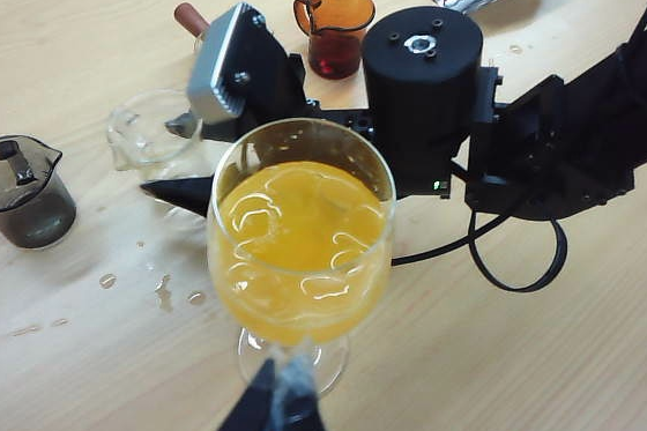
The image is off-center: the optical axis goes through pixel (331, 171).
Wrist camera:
- pos of the orange juice relative to cam, x forward, y right, z down, in inches
= (8.2, -0.5, 1.3)
- Output the position of the cup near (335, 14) relative to the camera: x, y, z in inches, axes x forward, y right, z down.
= (18.0, 0.2, -5.4)
